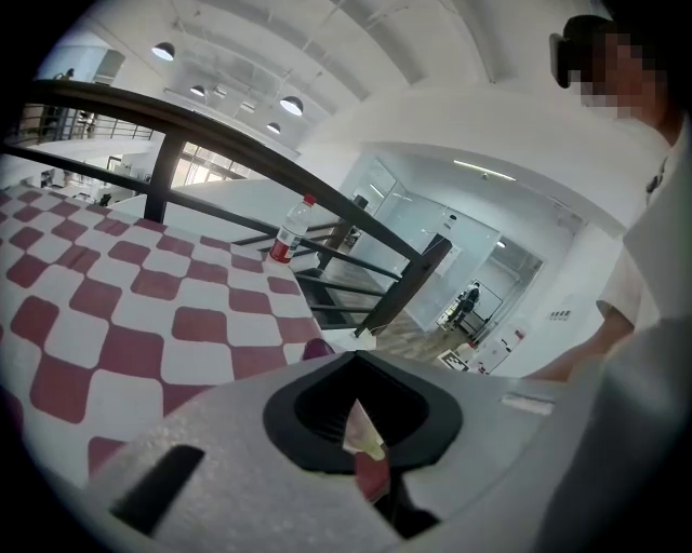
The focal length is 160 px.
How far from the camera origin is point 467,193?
285.0cm

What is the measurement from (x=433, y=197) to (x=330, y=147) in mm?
2901

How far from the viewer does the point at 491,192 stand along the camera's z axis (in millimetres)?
2443

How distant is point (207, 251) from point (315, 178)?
1.334 feet

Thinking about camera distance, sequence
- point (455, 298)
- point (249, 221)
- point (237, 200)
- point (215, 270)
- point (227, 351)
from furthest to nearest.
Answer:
point (455, 298) → point (237, 200) → point (249, 221) → point (215, 270) → point (227, 351)

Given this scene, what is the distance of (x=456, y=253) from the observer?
3060 mm

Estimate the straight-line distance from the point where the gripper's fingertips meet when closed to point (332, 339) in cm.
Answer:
130.8

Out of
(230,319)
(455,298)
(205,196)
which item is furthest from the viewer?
(455,298)

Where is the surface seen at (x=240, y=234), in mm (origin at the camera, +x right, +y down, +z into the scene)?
(-1343, -492, 1739)

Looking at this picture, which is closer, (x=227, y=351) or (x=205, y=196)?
(x=227, y=351)

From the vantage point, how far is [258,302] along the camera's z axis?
0.320 meters

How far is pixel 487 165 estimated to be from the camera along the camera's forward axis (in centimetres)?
125.3

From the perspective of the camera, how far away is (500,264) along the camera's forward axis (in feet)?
13.218

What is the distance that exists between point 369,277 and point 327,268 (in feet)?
4.459

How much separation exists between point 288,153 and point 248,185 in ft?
15.708

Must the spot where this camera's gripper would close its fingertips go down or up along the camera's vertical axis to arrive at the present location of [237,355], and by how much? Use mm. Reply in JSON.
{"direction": "down", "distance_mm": 69}

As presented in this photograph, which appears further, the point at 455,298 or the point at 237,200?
the point at 455,298

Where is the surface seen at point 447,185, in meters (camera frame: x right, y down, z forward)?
(2.217, -2.083, 3.172)

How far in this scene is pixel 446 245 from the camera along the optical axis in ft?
4.556

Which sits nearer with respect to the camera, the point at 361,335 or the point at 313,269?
the point at 361,335

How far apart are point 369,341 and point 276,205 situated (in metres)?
1.924

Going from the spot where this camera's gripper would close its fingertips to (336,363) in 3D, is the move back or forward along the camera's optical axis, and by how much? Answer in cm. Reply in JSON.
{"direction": "back", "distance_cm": 1.9}

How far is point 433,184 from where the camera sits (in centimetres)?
345.1

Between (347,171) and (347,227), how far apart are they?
142.4cm

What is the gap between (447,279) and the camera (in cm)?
312.4

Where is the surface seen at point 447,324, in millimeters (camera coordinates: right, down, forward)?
(2781, 1434, 4228)

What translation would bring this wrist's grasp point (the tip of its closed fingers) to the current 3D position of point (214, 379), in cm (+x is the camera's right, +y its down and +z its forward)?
(-18.6, 8.4, 4.5)
